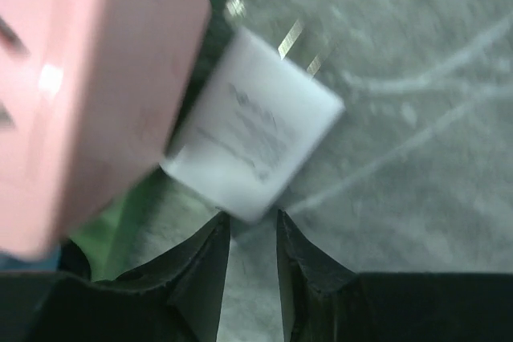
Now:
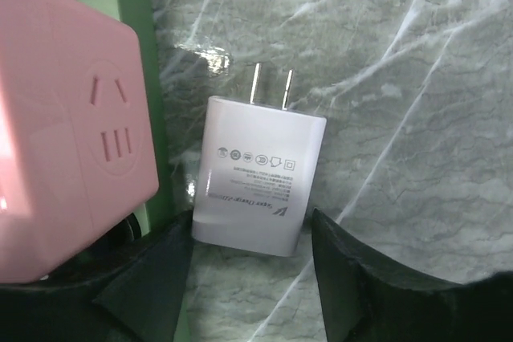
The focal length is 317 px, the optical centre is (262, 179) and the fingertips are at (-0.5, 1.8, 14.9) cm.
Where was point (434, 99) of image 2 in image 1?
[438, 141]
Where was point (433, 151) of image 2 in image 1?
[411, 188]
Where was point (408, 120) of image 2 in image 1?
[407, 149]
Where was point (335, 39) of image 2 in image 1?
[389, 37]
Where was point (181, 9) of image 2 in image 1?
out of view
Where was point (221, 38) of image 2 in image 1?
out of view
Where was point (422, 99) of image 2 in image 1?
[429, 136]
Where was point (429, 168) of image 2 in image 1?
[399, 202]
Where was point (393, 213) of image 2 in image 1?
[349, 224]
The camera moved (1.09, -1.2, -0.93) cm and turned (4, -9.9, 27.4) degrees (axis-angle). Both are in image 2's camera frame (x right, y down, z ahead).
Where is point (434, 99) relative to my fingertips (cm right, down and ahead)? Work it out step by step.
In image 1: (438, 141)
Lens distortion: small
Without the rotation = (438, 141) rotated by (-4, 9.9, -27.4) degrees = (475, 62)
Shift in x = 475 - 434 = 41 px
Pixels from centre = 475 - 262 = 213 px
Depth = (focal length × move right - pixels from centre × move ahead) / shift = (317 × 1.09 - 213 × (-0.93)) / 41 = (345.53 - (-198.09)) / 41 = 543.62 / 41 = 13.3 cm
Right of the camera = (x - centre x) × depth / focal length = (434 - 262) × 13.3 / 317 = 7.2 cm
Down from the camera = (y - centre y) × depth / focal length = (99 - 179) × 13.3 / 317 = -3.4 cm
Offset = (right, down, depth) - fingertips = (7.2, -3.4, 13.3) - (-0.5, 1.8, 14.9) = (7.7, -5.2, -1.6) cm
Between the fingers? no
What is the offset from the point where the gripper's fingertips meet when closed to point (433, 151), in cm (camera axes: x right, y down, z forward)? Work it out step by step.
In image 1: (411, 188)
Lens distortion: small
Without the rotation = (411, 188) rotated by (-4, 9.9, -27.4) degrees = (473, 121)
Shift in x = 473 - 433 = 40 px
Pixels from centre = 473 - 262 = 211 px
Depth = (focal length × move right - pixels from centre × move ahead) / shift = (317 × 1.09 - 211 × (-0.93)) / 40 = (345.53 - (-196.23)) / 40 = 541.76 / 40 = 13.5 cm
Right of the camera = (x - centre x) × depth / focal length = (433 - 262) × 13.5 / 317 = 7.3 cm
Down from the camera = (y - centre y) × depth / focal length = (151 - 179) × 13.5 / 317 = -1.2 cm
Offset = (right, down, depth) - fingertips = (7.3, -1.2, 13.5) - (-0.5, 1.8, 14.9) = (7.8, -3.0, -1.4) cm
Between the fingers? no
